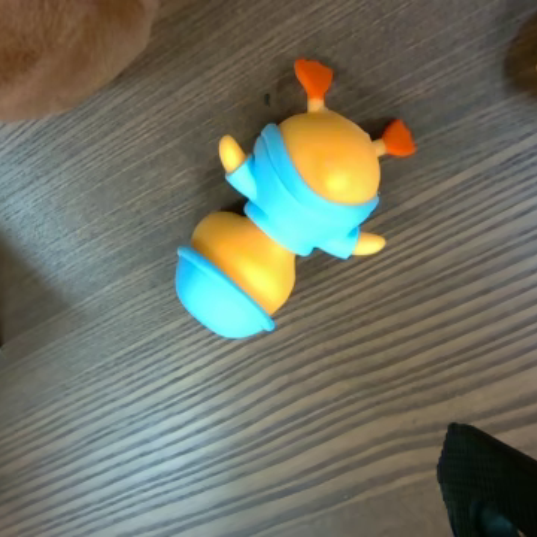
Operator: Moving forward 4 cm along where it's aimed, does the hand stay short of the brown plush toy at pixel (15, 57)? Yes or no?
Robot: yes
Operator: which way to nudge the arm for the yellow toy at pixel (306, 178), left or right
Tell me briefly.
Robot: right
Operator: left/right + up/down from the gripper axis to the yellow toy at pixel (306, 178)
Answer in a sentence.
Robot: The sideways and vertical offset from the gripper's axis to the yellow toy at pixel (306, 178) is 3.7 cm to the right and 2.7 cm up.
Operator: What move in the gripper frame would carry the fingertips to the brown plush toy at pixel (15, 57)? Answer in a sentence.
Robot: The TCP reaches the brown plush toy at pixel (15, 57) after a tool-frame translation of 5.7 cm to the left, 6.8 cm up and 8.5 cm forward.
